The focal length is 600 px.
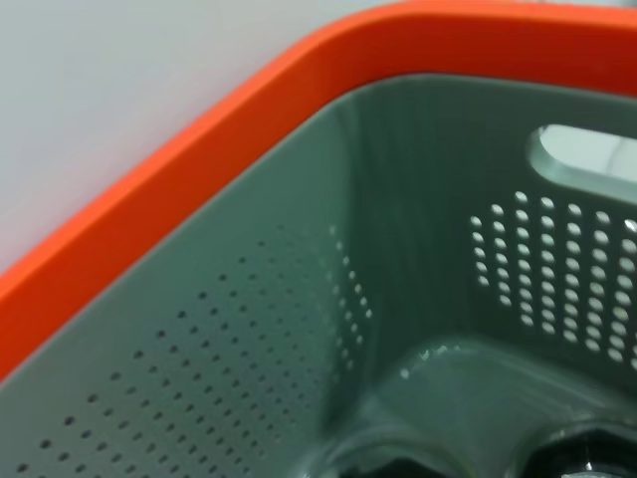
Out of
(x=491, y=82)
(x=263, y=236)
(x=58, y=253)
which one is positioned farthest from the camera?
(x=263, y=236)

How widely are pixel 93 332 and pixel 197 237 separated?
0.148 feet

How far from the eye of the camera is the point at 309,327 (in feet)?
0.886

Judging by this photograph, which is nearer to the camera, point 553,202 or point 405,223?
point 553,202

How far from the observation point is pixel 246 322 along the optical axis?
24.1 centimetres

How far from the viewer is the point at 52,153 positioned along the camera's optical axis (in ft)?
0.583

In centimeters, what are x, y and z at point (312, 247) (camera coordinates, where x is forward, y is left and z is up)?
(24.9, 0.0, -0.2)

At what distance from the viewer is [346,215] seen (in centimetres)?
25.4

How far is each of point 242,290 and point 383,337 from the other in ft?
0.337

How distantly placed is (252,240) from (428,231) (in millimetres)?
86

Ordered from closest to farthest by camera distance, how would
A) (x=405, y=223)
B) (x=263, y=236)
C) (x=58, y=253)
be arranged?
(x=58, y=253), (x=263, y=236), (x=405, y=223)

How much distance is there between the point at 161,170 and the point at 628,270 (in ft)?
0.562

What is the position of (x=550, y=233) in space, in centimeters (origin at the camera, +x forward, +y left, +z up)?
(23.8, -9.3, 0.4)

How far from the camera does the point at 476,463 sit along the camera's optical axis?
11.23 inches

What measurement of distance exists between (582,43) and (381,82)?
69 mm

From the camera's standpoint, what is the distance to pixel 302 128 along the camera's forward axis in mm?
218

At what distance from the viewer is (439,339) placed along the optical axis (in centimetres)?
32.4

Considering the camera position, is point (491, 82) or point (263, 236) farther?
point (263, 236)

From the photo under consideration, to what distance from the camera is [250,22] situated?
0.693ft

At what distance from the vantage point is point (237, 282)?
0.229m

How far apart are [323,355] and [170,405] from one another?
80 millimetres

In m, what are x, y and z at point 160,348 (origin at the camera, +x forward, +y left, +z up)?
(0.217, 0.054, -0.037)
